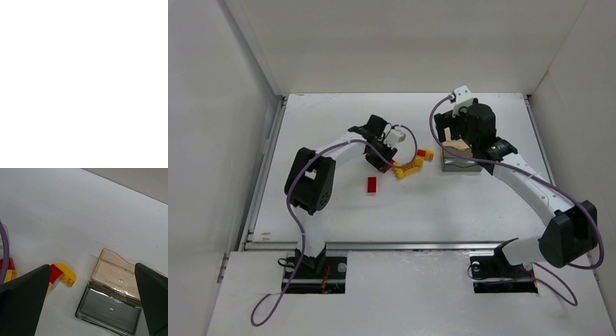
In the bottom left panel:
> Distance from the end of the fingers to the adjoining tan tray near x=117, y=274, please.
Roughly 0.256m.
